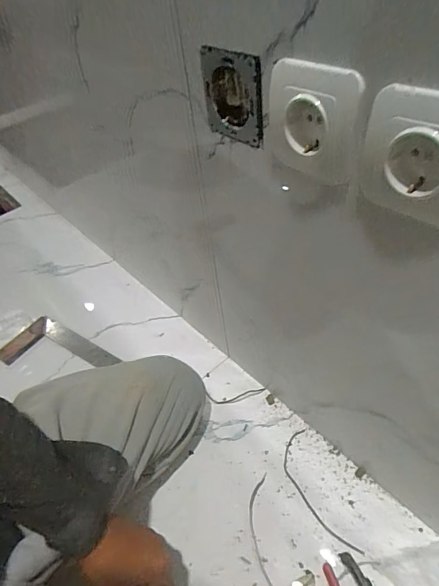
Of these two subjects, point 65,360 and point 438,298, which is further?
point 65,360

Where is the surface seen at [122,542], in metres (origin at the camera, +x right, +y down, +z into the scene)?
(-0.100, 0.258, 0.378)

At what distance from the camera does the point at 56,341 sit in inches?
31.54

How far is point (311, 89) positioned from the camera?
0.267 metres

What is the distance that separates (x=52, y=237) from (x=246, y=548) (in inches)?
36.62

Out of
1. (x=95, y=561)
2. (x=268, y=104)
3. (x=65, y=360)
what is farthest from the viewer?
(x=65, y=360)

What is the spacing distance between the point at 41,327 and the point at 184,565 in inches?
21.85

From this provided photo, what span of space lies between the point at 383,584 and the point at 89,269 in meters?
0.861

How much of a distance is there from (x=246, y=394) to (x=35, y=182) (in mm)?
1096

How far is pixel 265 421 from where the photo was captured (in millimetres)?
625

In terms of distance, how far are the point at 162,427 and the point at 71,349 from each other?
36.6 centimetres

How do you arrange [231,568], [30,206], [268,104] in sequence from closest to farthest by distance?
[268,104] < [231,568] < [30,206]

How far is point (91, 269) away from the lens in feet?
3.171

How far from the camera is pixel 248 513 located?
20.81 inches

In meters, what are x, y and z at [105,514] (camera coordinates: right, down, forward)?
(-0.117, 0.229, 0.379)

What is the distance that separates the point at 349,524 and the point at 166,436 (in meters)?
0.285

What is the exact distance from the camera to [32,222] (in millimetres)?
1151

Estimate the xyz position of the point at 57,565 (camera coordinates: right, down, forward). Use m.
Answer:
(-0.159, 0.269, 0.362)

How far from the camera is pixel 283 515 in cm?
52.2

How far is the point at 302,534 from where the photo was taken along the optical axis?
50.2 cm

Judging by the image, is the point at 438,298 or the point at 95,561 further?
the point at 95,561

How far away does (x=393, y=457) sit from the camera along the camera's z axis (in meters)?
0.531
